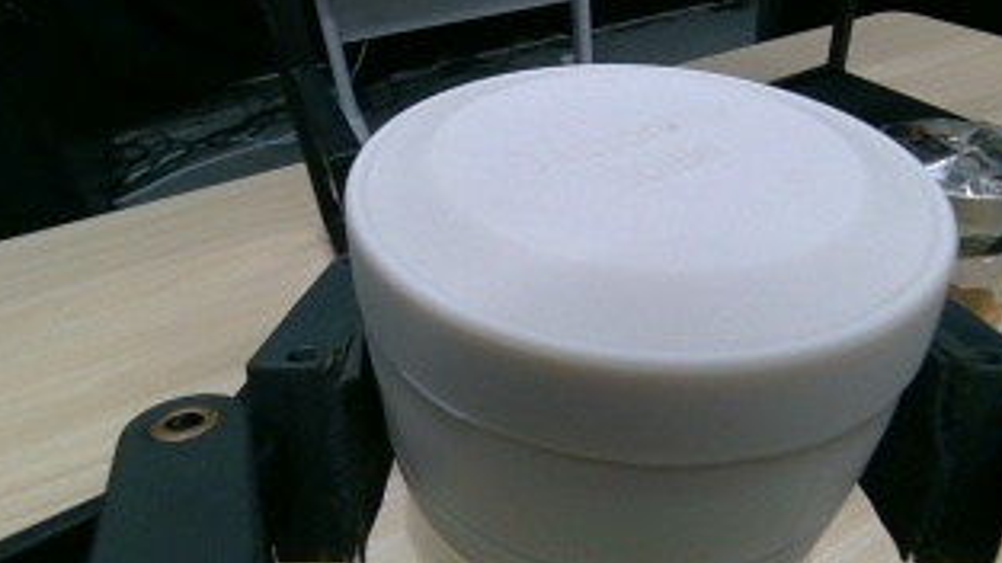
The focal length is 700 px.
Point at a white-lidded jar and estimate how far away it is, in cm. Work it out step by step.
Position in the image: (654, 247)
Edges: (356, 272), (890, 405)
Apparent span = √((890 − 356)² + (405 − 272)²) = 550 px
Physical span ≈ 4.8 cm
Depth = focal length × physical span / apparent span = 700 × 4.8 / 550 = 6.1 cm
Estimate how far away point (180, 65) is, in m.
2.018
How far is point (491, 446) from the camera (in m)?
0.058
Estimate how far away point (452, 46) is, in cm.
228.7
